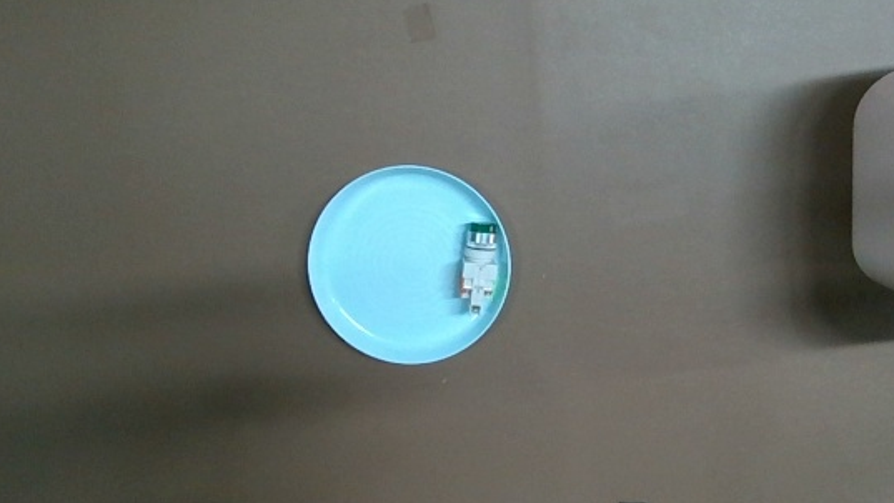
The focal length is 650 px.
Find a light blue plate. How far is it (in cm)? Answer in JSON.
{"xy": [388, 235], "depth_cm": 59.1}
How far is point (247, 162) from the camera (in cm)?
57.7
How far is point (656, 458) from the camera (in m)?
0.645
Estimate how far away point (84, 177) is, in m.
0.577
